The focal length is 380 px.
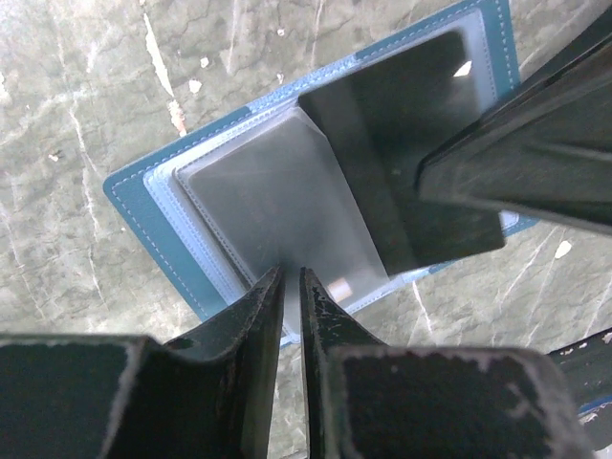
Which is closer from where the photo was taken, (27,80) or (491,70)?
(27,80)

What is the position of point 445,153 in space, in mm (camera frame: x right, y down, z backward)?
(47, -27, -126)

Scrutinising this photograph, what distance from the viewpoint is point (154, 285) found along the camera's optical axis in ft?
0.503

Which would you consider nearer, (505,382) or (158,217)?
(505,382)

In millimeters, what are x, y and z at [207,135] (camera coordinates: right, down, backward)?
(-36, -35, -136)

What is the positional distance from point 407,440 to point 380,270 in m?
0.144

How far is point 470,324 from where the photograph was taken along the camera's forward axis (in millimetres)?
206

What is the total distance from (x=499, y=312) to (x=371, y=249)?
9.8cm

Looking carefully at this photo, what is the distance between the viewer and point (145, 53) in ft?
0.407

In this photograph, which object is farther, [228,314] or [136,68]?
[136,68]

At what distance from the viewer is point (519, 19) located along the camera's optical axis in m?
0.151

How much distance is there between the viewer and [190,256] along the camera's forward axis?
14.6 cm

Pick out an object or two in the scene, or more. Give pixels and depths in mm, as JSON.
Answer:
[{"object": "dark grey credit card", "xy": [401, 144], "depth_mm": 140}, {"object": "slate-blue card holder", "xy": [142, 206], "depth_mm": 139}]

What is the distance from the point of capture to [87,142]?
0.129 m

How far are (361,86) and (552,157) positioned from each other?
0.066 meters

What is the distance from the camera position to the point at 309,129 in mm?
138

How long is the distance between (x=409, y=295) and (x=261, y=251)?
83 mm

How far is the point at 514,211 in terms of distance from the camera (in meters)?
0.127
